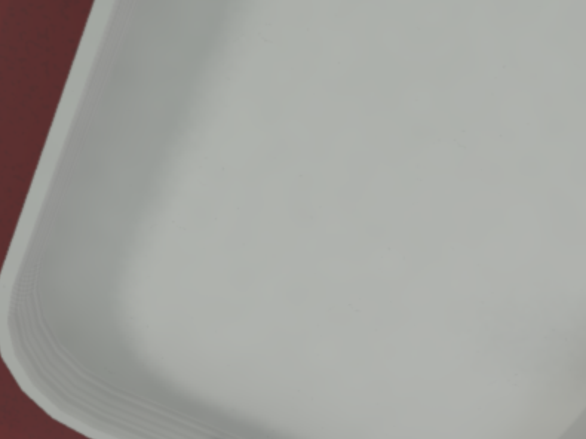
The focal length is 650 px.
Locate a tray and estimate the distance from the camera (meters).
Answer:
(417,209), 0.206 meters

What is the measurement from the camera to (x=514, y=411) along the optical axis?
23.3 centimetres

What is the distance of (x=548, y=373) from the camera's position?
226mm

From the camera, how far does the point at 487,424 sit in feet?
0.775

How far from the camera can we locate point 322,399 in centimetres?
23.6

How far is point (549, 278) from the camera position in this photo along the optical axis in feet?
0.695

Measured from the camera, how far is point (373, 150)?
199mm

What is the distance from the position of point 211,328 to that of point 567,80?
14.0 cm

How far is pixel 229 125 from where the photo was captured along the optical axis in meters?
0.199

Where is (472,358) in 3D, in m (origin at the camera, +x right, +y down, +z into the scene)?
(0.064, 0.049, 0.225)

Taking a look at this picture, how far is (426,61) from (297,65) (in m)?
0.037

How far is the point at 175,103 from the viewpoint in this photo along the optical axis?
0.197 m

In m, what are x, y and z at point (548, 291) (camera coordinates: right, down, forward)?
(0.086, 0.024, 0.214)
